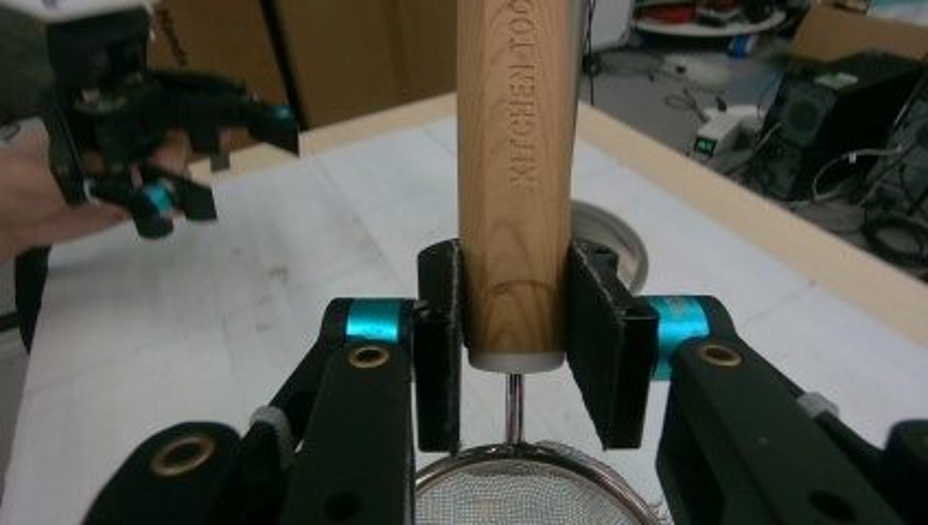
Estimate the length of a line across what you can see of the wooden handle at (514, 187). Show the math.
Real size ≈ 2.2 cm
Opposite edges: (460, 187), (567, 187)
Apparent size = 567 - 460 = 107 px
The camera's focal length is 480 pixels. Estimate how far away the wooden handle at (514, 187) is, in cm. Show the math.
Depth = focal length * real size / apparent size = 480 * 2.2 / 107 = 9.9 cm
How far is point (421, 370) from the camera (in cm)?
7.8
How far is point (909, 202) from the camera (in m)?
1.365
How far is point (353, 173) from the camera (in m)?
0.485
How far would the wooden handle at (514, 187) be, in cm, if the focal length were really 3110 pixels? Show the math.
Depth = focal length * real size / apparent size = 3110 * 2.2 / 107 = 63.9 cm
